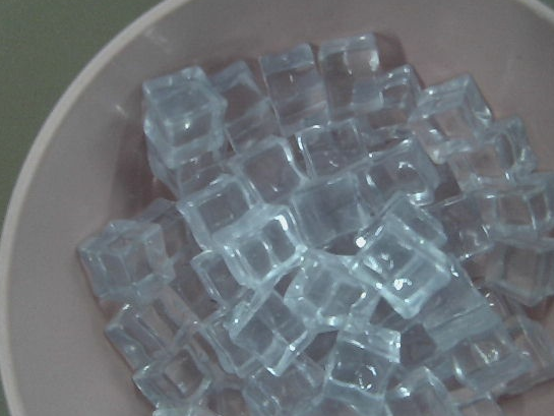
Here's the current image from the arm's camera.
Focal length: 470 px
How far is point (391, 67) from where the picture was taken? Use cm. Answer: 16.5cm
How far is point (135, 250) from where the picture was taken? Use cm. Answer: 15.7cm
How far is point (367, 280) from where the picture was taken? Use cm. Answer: 15.4cm
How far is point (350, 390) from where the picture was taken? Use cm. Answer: 16.1cm
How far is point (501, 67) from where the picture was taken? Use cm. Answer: 15.4cm
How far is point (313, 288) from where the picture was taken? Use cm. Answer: 16.0cm
